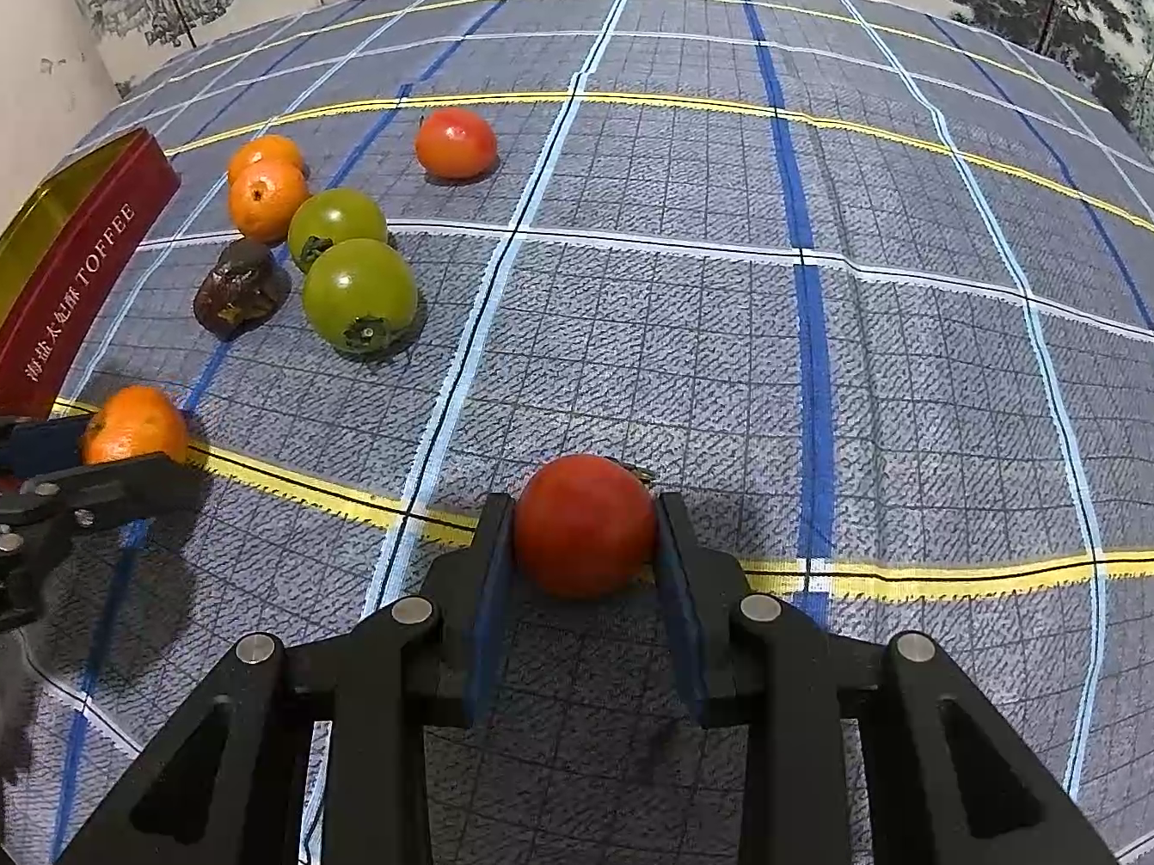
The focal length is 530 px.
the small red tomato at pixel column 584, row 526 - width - 30 millimetres
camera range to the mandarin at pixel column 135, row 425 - 119 millimetres
